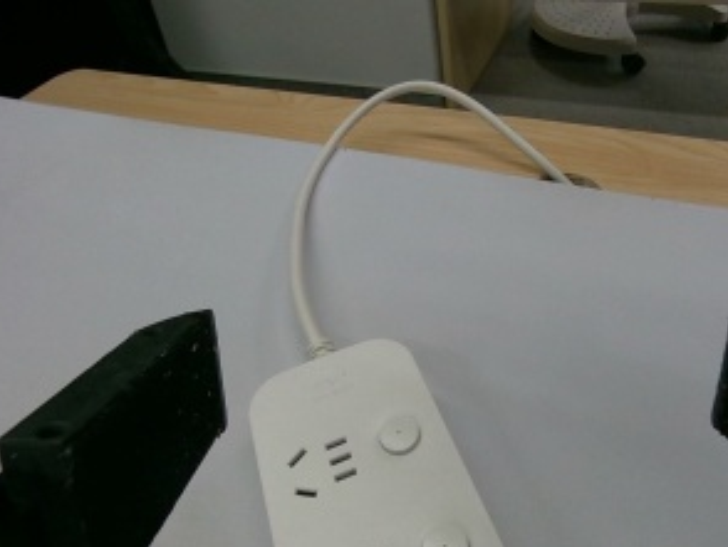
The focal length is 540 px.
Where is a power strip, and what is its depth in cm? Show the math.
Position in the image: (382, 525)
Opposite edges: (266, 503), (462, 464)
Apparent size = √((462 − 266)² + (503 − 464)²) = 200 px
Real size ≈ 6.8 cm
Depth = focal length × real size ÷ apparent size = 540 × 6.8 ÷ 200 = 18.4 cm
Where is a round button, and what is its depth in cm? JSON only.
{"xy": [446, 545], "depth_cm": 16.5}
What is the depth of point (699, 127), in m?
1.345
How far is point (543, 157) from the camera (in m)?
0.367
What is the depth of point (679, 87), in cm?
148.4
